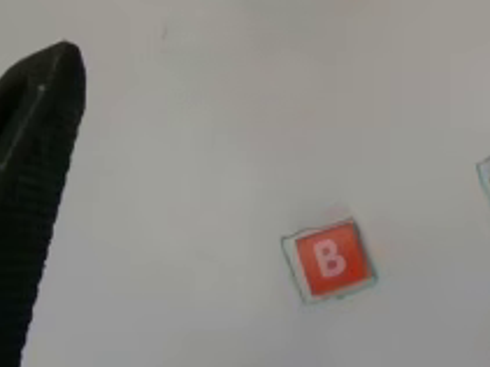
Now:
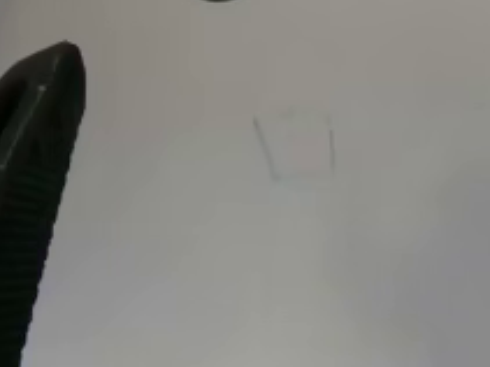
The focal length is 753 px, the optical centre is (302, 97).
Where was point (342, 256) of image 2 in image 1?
[98, 283]
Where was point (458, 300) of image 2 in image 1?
[238, 314]
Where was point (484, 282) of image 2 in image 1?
[264, 285]
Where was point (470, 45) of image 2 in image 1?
out of view
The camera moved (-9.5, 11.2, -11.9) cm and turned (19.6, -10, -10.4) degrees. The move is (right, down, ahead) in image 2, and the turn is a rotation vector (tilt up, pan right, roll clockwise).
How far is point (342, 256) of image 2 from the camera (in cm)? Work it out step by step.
In image 1: (98, 283)
Lens distortion: small
Without the rotation = (98, 283) rotated by (-19.6, 10, 10.4) degrees = (157, 544)
Shift in y = 544 - 256 = 288 px
Pixels from centre = 544 - 97 = 447 px
Depth = (focal length · move down - pixels from centre · move ahead) / shift = (753 · 11.2 - 447 · (-11.9)) / 288 = (8433.6 - (-5319.3)) / 288 = 13752.9 / 288 = 47.8 cm
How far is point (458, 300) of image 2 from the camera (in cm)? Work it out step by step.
In image 1: (238, 314)
Lens distortion: small
Without the rotation = (238, 314) rotated by (-19.6, 10, 10.4) degrees = (300, 628)
Shift in y = 628 - 300 = 328 px
Pixels from centre = 628 - 97 = 531 px
Depth = (focal length · move down - pixels from centre · move ahead) / shift = (753 · 11.2 - 531 · (-11.9)) / 328 = (8433.6 - (-6318.9)) / 328 = 14752.5 / 328 = 45.0 cm
